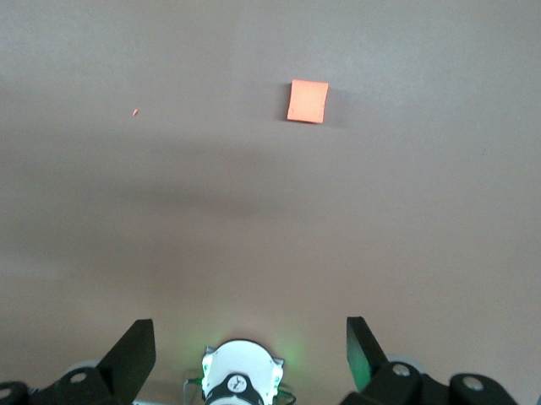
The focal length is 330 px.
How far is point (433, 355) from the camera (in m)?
0.732
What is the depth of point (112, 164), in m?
0.658
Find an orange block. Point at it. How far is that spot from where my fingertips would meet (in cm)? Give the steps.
Where the fingertips would meet: pixel (251, 322), depth ≈ 16.4 cm
Orange block: pixel (308, 94), depth ≈ 56.0 cm
Forward = object depth - fingertip depth = 56.0 - 16.4 = 39.6 cm
Right of the fingertips ≈ 7.3 cm
Down from the fingertips ≈ -24.7 cm
Straight-line distance = sqrt(forward^2 + right^2 + down^2) = sqrt(39.6^2 + 7.3^2 + (-24.7)^2) = 47.2 cm
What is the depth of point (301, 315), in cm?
72.7
